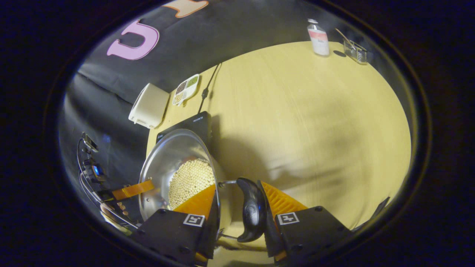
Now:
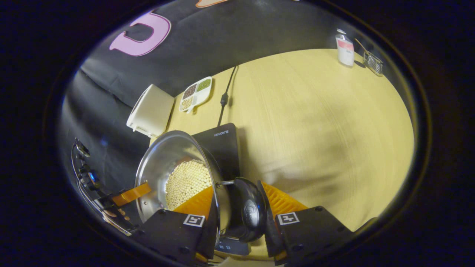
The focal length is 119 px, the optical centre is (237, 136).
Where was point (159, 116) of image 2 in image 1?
[156, 110]
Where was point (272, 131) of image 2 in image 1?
[239, 116]
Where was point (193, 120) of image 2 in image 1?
[183, 111]
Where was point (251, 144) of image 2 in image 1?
[223, 127]
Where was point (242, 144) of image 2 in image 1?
[213, 127]
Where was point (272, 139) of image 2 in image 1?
[238, 123]
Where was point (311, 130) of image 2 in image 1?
[270, 114]
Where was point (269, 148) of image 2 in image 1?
[235, 129]
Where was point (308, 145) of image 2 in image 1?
[266, 127]
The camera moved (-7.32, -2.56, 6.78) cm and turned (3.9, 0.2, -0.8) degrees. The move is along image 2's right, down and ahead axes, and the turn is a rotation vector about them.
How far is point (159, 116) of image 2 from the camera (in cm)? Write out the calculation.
Same point in image 1: (156, 110)
Lens distortion: too large to triangulate
Depth by eye ≈ 39.5 cm
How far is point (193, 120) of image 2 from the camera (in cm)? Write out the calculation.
Same point in image 1: (183, 111)
Lens distortion: too large to triangulate
Depth by eye ≈ 38.2 cm
